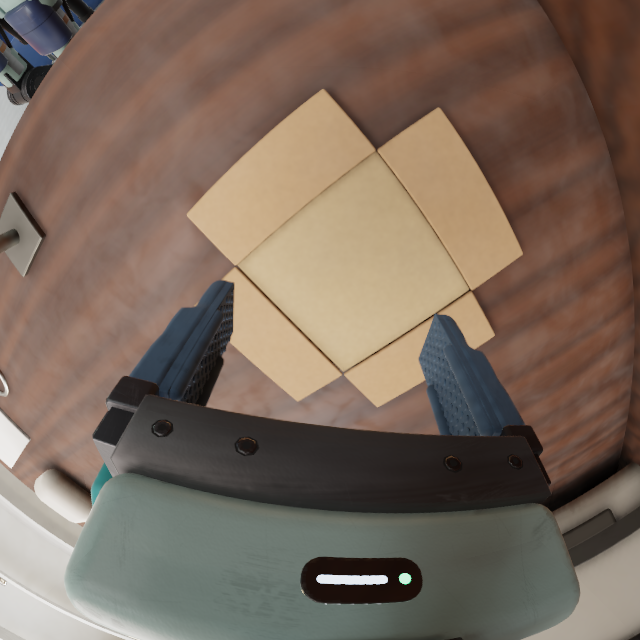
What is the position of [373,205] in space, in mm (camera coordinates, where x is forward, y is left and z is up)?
(194, -34, 72)

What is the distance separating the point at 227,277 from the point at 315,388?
0.116 m

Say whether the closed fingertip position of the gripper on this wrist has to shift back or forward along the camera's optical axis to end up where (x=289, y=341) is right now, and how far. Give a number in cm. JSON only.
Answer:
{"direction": "forward", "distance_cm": 9.0}

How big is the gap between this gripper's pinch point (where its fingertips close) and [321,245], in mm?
75

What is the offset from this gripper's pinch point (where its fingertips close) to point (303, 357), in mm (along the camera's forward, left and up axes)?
(97, 19, -28)

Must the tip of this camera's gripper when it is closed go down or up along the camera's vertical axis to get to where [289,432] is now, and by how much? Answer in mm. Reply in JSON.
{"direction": "down", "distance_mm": 22}

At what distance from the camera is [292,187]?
7.36 inches

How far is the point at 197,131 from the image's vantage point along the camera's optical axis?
0.567 feet

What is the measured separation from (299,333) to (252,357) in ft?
0.148

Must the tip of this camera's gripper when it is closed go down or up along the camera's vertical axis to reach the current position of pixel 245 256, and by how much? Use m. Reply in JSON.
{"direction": "up", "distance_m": 0.044}

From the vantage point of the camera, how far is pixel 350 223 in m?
0.200

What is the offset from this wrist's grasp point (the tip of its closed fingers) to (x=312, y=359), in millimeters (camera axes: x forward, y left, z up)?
(98, 12, -29)

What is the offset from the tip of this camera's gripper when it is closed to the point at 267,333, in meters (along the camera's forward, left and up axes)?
(0.087, 0.045, -0.009)

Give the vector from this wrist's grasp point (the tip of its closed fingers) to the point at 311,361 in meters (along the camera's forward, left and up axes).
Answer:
(0.099, 0.013, -0.031)

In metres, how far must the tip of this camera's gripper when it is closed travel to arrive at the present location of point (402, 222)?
0.092

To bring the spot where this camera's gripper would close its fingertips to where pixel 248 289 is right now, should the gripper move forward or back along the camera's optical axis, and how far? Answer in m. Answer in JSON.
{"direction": "forward", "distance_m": 0.069}

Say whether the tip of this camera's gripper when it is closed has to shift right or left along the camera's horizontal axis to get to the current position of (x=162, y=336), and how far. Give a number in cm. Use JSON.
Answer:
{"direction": "left", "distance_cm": 5.9}

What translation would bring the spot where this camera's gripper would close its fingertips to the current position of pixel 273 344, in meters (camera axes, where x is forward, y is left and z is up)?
(0.092, 0.042, -0.017)

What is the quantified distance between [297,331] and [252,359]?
0.046m

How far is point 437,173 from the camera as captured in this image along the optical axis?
17.8cm
